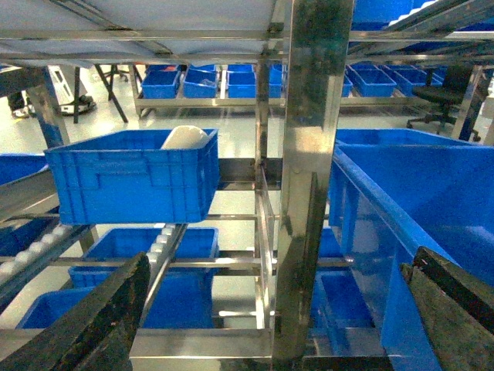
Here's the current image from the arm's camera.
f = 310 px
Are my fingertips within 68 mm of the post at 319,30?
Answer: No.
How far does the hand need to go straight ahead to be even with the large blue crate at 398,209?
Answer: 19 cm.
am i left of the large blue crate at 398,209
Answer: Yes.
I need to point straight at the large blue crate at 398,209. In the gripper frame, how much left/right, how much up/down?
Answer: Right 14 cm, then down 11 cm.
